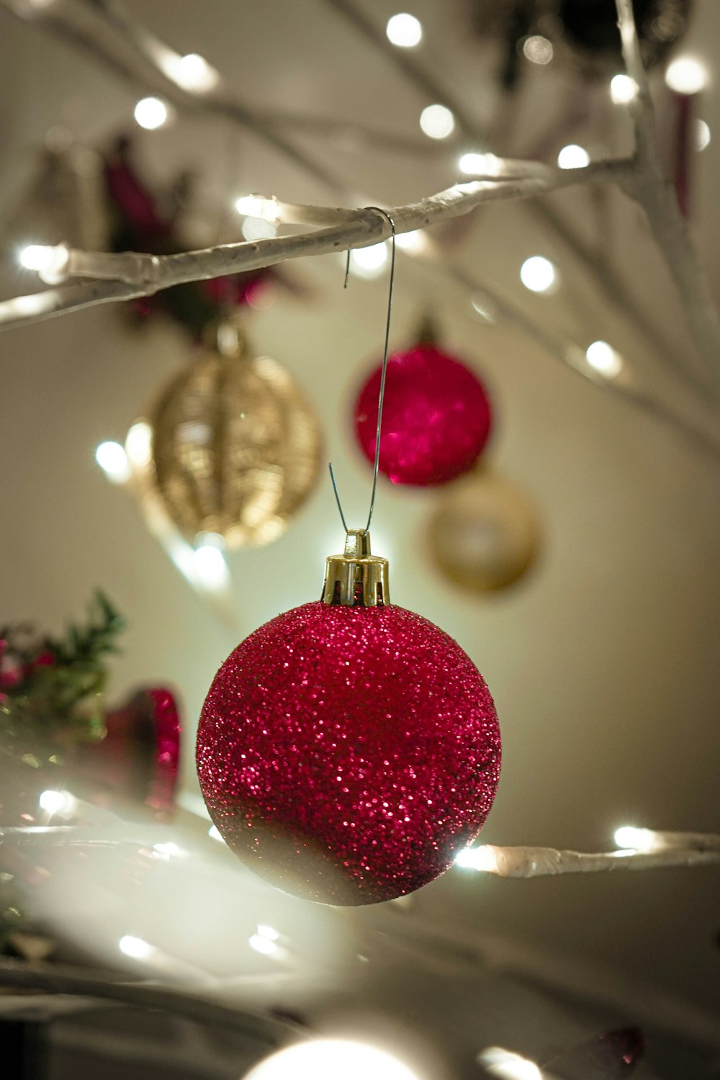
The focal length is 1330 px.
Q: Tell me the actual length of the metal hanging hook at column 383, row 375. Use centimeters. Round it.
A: 6
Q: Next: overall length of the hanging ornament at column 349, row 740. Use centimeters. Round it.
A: 13
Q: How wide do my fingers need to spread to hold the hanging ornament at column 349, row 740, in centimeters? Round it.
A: 5
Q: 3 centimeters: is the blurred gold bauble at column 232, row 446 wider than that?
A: Yes.
